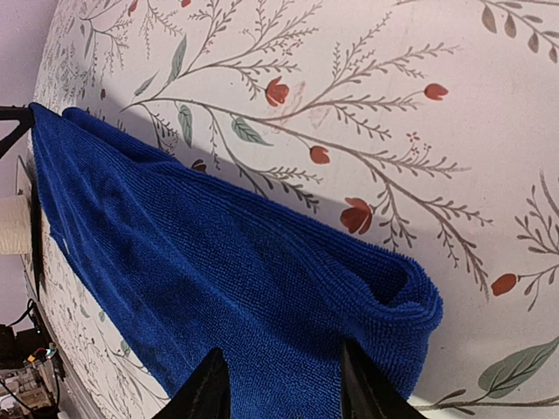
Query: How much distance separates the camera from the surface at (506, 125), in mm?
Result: Maybe 66 mm.
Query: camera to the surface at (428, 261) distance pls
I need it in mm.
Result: The depth is 82 mm.
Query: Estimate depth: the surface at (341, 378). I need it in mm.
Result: That's 92 mm.
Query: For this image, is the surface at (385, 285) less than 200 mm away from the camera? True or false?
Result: true
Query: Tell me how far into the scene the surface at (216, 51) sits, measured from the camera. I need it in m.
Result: 0.126 m, roughly.
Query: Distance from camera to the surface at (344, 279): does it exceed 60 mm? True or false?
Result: true
